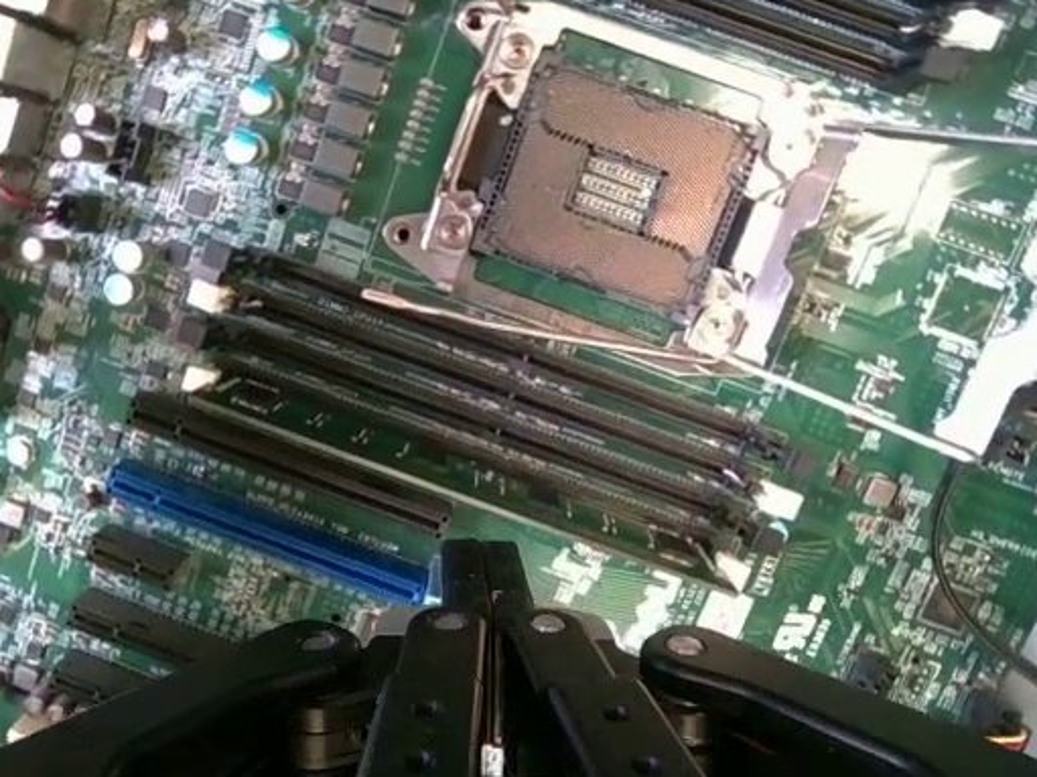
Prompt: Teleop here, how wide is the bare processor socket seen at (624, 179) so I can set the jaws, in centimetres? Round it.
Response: 6cm

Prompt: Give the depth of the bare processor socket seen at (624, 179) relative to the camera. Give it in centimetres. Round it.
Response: 20cm

